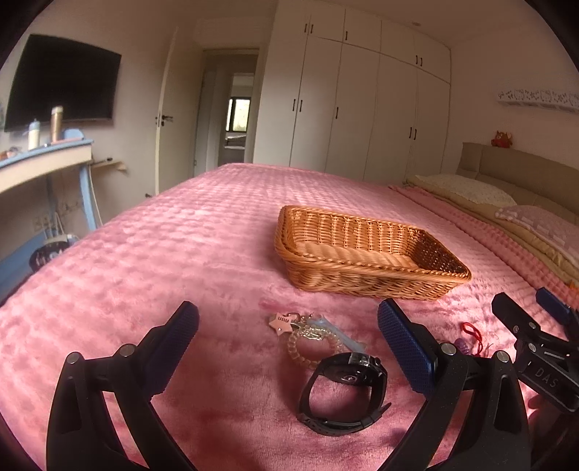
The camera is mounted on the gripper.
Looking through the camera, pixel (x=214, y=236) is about 37.2cm away.
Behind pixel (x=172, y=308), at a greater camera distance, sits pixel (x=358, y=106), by 168.1cm.
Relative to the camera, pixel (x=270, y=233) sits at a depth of 41.6cm.
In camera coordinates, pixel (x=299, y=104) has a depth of 187.8cm.
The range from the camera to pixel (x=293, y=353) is 18.0cm.
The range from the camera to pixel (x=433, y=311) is 25.8cm.
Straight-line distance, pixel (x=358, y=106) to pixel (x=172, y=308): 230.7cm.
